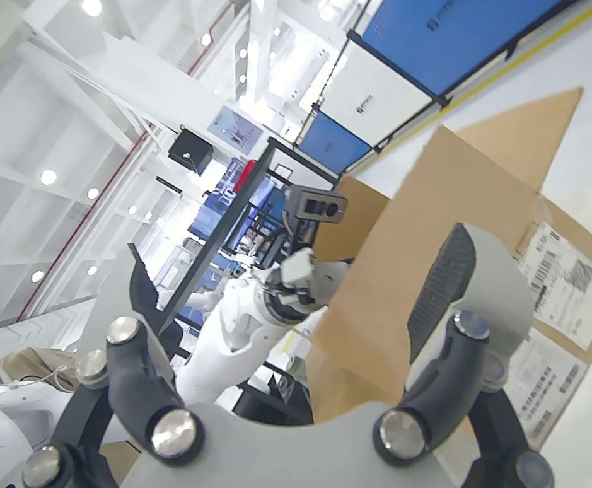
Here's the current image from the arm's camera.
Query: the camera and the spot at pixel (x=306, y=447) more than 0.04 m apart?
1: Yes 2: No
Result: 1
Query: What's the z-distance of the spot at pixel (x=503, y=104) from the camera?
1: 4.1 m 2: 1.9 m
Result: 2
Query: From this vantage point, how far off is the spot at pixel (x=419, y=13)?
1: 1.1 m 2: 2.1 m 3: 0.5 m
Result: 2
